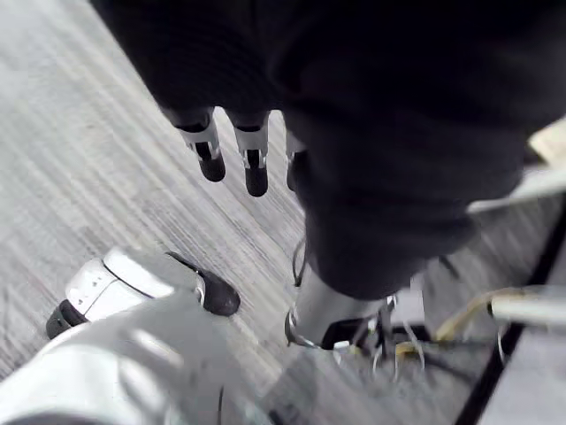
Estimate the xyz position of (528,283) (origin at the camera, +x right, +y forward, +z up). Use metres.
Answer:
(0.739, 0.825, -0.197)

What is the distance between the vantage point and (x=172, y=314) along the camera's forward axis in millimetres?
246

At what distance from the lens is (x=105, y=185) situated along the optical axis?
52.0 cm

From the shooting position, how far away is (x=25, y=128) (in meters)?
0.49

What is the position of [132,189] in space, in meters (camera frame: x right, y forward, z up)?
(-0.318, 0.532, 0.061)

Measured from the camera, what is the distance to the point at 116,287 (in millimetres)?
267

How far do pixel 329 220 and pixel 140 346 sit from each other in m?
0.17

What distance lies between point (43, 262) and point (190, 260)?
24.8 cm

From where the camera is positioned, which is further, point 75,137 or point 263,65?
point 75,137

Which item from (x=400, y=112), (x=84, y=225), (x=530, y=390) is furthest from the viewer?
(x=530, y=390)

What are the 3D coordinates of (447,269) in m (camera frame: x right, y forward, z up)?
(0.429, 0.732, -0.135)

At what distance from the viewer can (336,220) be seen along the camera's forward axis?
2.73 inches

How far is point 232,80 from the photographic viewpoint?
65mm

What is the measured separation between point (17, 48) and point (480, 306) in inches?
49.04

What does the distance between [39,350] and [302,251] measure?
1.684 ft

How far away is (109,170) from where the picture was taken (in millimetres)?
525

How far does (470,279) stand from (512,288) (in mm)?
169

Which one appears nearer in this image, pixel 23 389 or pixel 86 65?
pixel 23 389

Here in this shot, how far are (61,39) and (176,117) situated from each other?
69.3cm

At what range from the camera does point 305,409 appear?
0.56 m

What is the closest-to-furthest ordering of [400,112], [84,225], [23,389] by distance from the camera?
1. [400,112]
2. [23,389]
3. [84,225]

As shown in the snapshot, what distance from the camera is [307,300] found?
131mm

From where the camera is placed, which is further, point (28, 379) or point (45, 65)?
point (45, 65)
